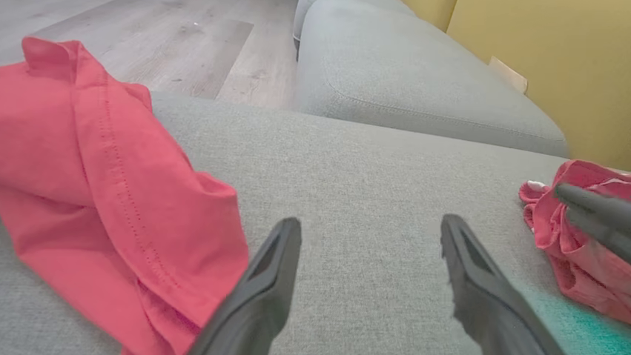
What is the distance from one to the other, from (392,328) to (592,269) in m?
0.146

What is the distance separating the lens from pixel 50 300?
19.1cm

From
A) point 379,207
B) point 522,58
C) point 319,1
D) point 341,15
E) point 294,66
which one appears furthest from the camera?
point 294,66

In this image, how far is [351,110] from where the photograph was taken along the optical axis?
64.5 cm

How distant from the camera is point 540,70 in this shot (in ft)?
2.960

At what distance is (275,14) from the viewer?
265.6 cm

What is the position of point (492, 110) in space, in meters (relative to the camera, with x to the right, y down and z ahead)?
(0.354, -0.135, 0.689)

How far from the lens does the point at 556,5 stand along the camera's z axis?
0.885 metres

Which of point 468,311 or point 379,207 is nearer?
point 468,311

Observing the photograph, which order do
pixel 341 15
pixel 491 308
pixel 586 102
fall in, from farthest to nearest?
pixel 341 15
pixel 586 102
pixel 491 308

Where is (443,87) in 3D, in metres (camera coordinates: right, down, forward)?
(0.258, -0.184, 0.713)

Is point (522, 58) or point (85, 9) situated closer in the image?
point (522, 58)

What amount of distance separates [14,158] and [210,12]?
237.5 centimetres

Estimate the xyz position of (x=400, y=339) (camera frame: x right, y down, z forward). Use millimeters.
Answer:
(48, 92, 195)

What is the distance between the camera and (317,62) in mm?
813

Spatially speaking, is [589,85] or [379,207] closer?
[379,207]

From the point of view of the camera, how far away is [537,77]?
2.966 ft

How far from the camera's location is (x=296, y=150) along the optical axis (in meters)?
0.348

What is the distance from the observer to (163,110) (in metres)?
0.388

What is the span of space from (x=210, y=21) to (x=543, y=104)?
73.13 inches

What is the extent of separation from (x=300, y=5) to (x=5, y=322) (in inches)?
73.26

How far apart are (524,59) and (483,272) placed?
1.122 m

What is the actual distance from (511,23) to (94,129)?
1.218 m
